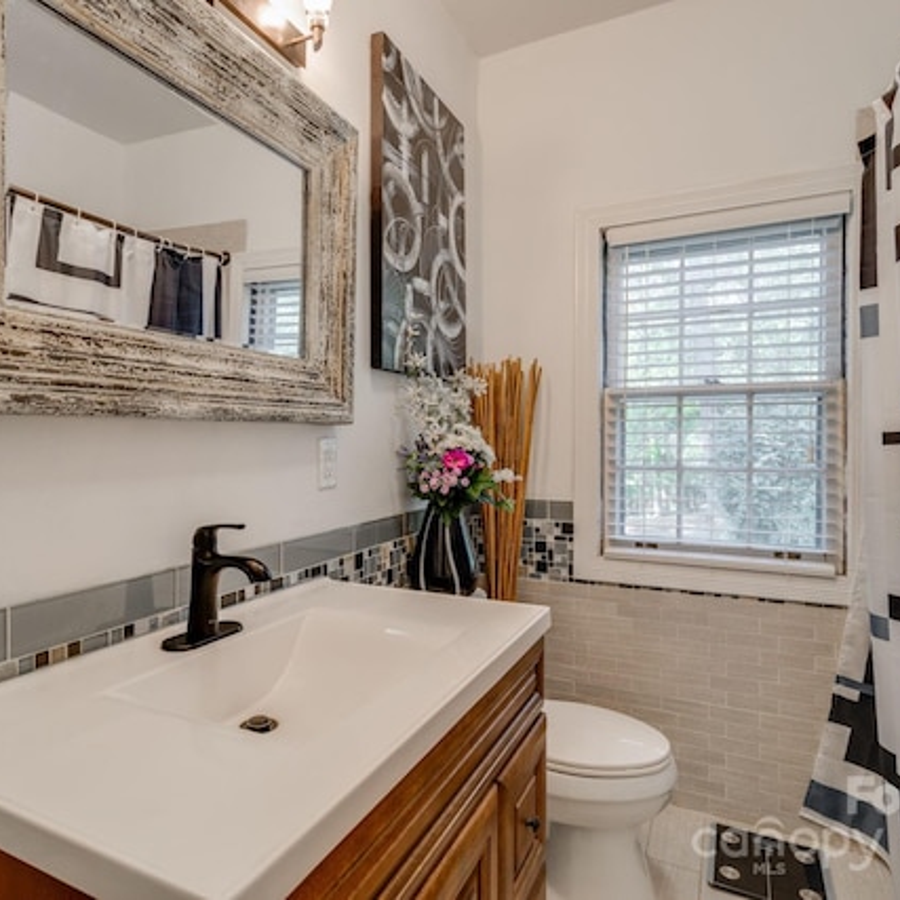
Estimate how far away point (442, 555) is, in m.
1.82
